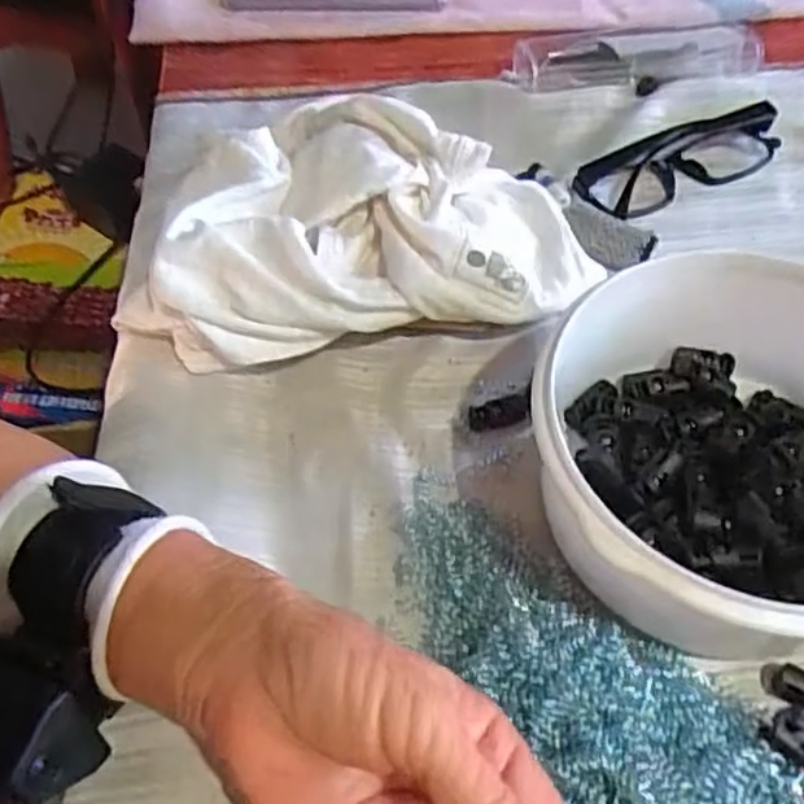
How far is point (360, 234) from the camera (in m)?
0.397
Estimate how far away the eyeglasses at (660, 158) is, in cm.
47.4
